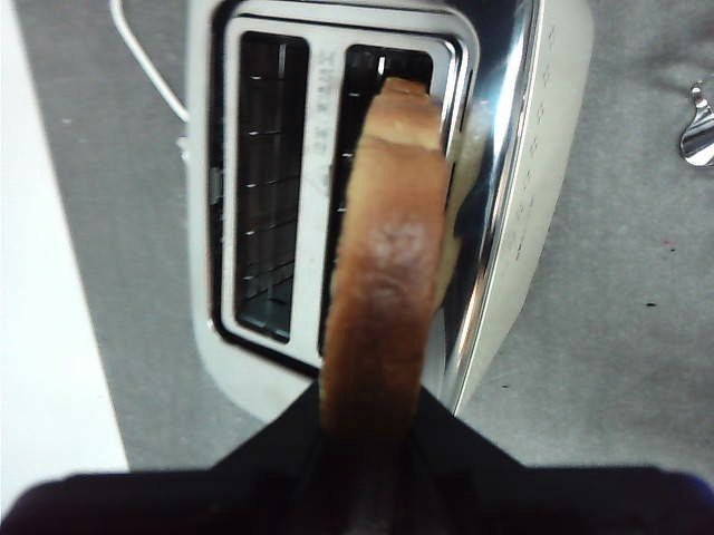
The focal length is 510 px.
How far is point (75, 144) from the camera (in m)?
0.529
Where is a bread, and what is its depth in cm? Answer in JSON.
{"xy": [393, 227], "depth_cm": 7.7}
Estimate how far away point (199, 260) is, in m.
0.259
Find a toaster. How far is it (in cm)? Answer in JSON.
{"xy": [259, 153], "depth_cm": 24.1}
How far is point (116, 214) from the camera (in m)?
0.534
